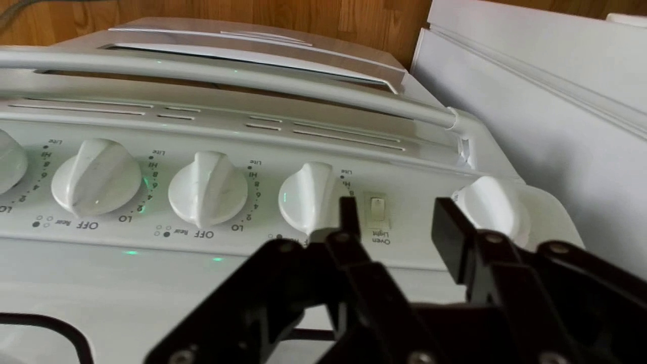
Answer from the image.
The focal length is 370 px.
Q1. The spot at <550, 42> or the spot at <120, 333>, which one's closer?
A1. the spot at <120, 333>

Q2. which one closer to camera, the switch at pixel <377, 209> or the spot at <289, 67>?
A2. the switch at pixel <377, 209>

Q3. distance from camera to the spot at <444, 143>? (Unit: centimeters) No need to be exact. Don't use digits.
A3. forty centimetres

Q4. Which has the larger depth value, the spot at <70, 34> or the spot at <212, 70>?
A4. the spot at <70, 34>

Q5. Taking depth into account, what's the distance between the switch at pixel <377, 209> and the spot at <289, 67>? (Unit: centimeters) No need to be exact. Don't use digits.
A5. forty-three centimetres

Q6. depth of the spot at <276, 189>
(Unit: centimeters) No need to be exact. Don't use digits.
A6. twenty-seven centimetres

